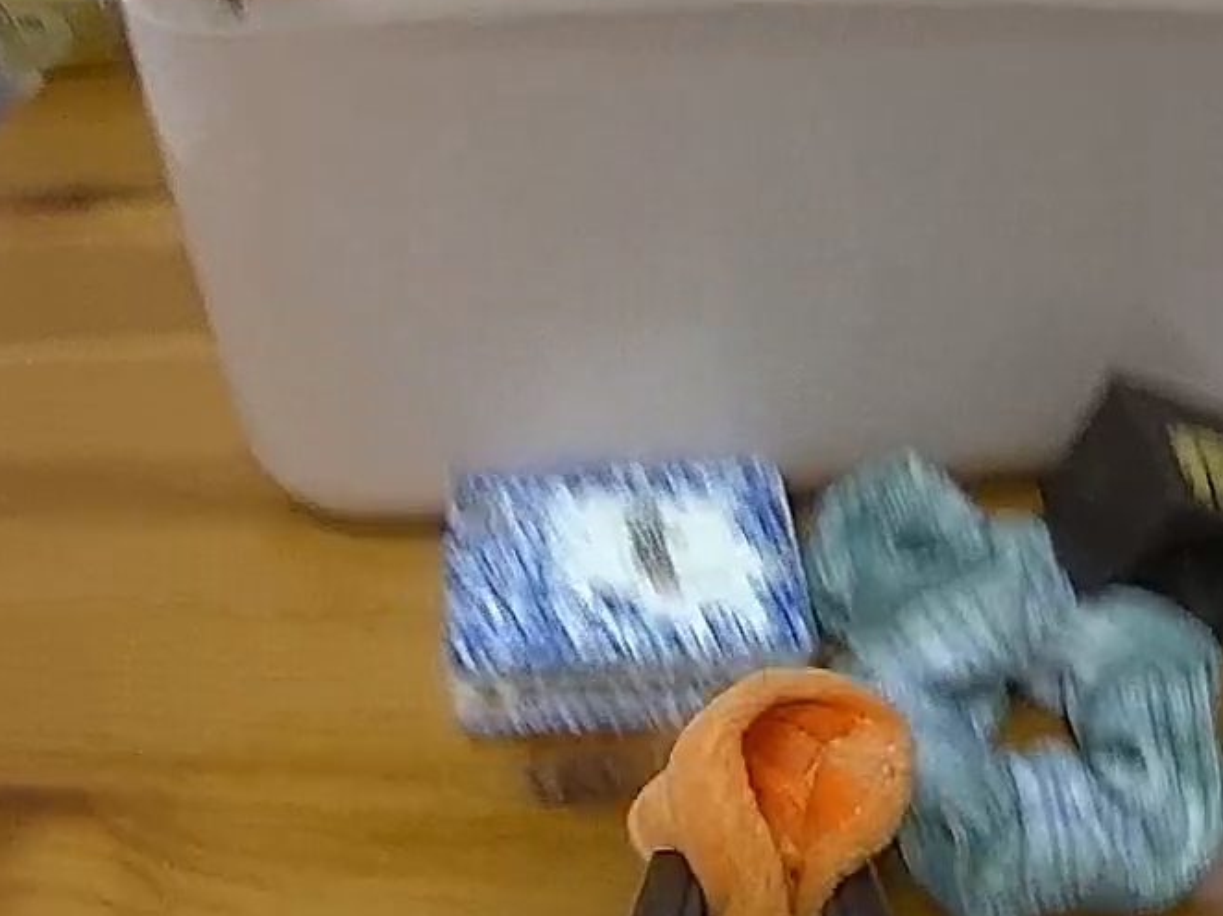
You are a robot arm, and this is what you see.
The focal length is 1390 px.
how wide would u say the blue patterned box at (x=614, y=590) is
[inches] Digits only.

2.5

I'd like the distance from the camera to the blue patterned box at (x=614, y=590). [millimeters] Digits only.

241

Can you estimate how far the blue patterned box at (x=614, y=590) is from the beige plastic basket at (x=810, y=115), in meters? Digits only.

0.088

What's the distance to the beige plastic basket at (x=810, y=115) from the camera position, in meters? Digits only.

0.217

